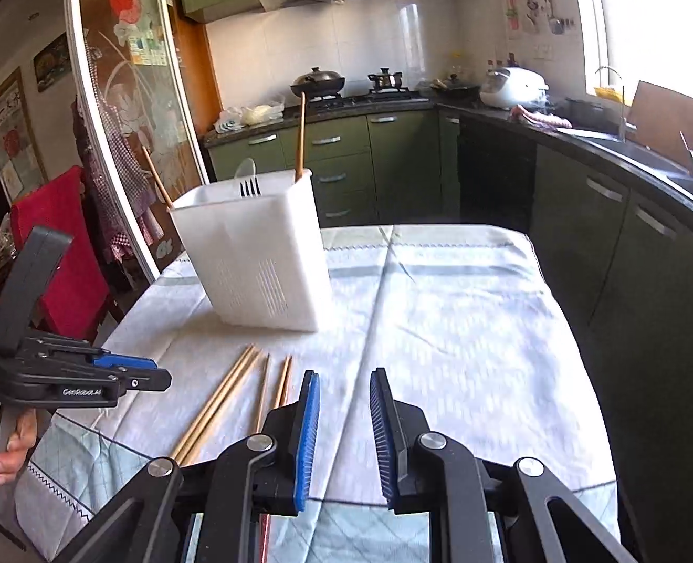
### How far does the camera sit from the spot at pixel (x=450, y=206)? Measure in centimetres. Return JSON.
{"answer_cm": 178.5}

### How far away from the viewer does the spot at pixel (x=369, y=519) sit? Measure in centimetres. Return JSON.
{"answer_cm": 17.8}

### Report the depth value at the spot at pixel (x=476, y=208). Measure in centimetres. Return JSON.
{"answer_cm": 142.9}

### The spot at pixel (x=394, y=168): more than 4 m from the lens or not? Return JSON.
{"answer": false}

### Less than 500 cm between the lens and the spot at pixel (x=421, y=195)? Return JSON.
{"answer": true}

